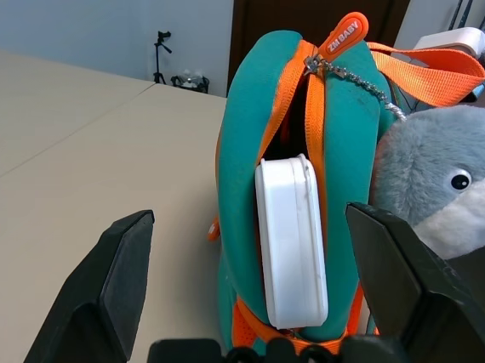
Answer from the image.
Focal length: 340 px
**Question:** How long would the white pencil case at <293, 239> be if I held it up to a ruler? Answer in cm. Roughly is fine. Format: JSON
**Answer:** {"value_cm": 8}

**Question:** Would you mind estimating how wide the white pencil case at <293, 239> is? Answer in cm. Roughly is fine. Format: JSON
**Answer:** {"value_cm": 3}

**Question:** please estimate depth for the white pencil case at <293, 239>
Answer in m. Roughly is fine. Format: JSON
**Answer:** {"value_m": 0.16}

